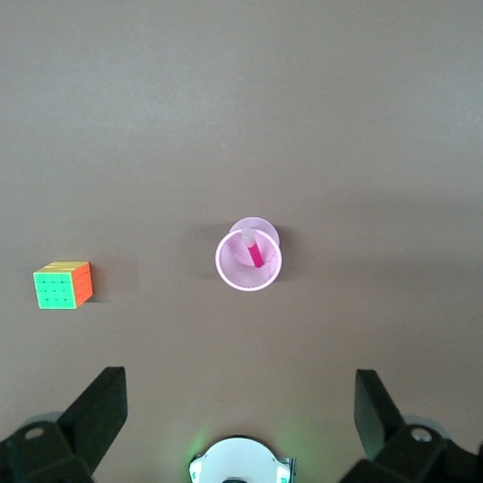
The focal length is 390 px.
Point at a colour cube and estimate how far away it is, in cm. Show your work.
Position in the image: (62, 284)
Endpoints: (62, 262), (62, 308)
Size in the image = 308 − 262 = 46 px
True size ≈ 7.5 cm
Depth = focal length × true size / size in the image = 390 × 7.5 / 46 = 63.6 cm
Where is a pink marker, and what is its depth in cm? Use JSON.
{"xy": [248, 233], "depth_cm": 52.0}
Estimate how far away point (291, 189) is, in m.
0.60
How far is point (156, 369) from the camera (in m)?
0.69
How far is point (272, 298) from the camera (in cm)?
64.9
